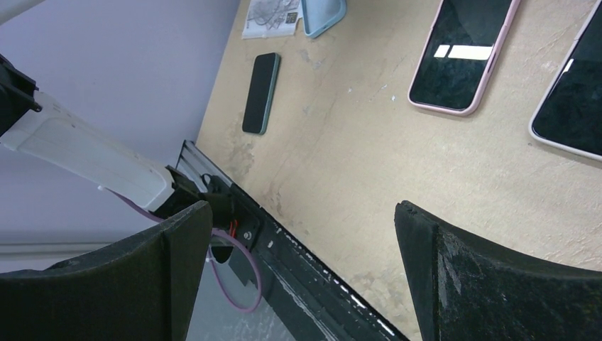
1. If you measured from the camera, would pixel x=295, y=274 or pixel x=231, y=96 be closer?
1. pixel x=295, y=274
2. pixel x=231, y=96
1.
2. If you measured from the camera, would pixel x=564, y=21 or pixel x=172, y=76 be closer?
1. pixel x=172, y=76
2. pixel x=564, y=21
2.
3. If you measured from the camera, would pixel x=416, y=92 or pixel x=542, y=126 be closer?
1. pixel x=416, y=92
2. pixel x=542, y=126
2.
4. Work out how far pixel x=463, y=199 is from the camera's viewpoint.
1. 30.2 cm
2. 57.5 cm
1.
